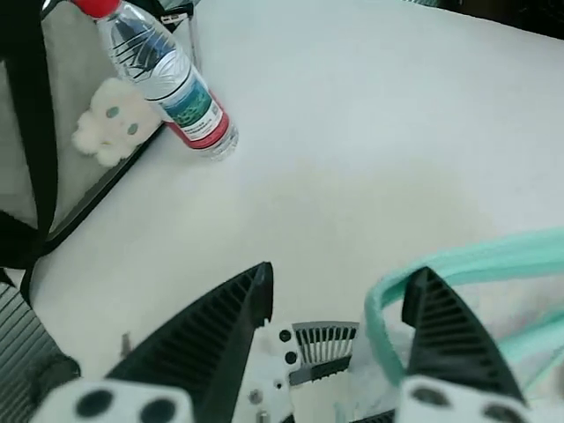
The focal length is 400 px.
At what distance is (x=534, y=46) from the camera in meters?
0.408

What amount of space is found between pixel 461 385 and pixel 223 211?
1.234ft

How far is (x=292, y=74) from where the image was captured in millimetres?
489

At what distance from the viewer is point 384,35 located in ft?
1.542

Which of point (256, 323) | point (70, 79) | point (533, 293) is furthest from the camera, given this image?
point (70, 79)

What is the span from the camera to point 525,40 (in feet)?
1.358

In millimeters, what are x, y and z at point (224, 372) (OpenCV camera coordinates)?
(-15, 36, 90)

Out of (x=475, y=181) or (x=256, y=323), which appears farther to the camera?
(x=475, y=181)

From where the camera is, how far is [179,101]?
379 millimetres

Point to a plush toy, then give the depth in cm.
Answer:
(110, 132), 47.3 cm

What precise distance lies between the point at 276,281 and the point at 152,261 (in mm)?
147

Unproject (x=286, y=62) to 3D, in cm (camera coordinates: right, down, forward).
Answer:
(-0.5, -18.8, 49.9)

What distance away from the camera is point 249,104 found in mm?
490

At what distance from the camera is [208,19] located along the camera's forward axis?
1.875 feet

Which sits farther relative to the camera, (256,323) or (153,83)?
(153,83)

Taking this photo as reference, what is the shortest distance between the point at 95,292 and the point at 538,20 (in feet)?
1.836

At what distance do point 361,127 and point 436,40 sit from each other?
13.1cm

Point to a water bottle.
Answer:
(168, 79)

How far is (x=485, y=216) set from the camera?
360 millimetres
